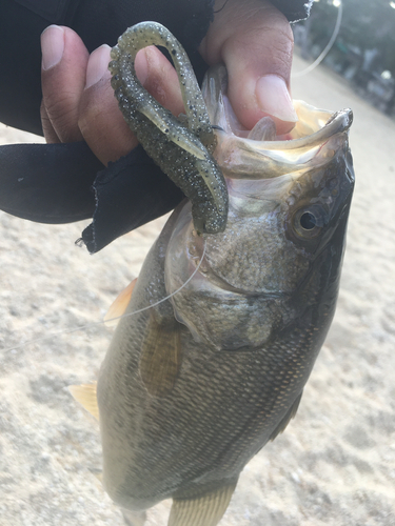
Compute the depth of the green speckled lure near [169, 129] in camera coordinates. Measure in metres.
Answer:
0.213
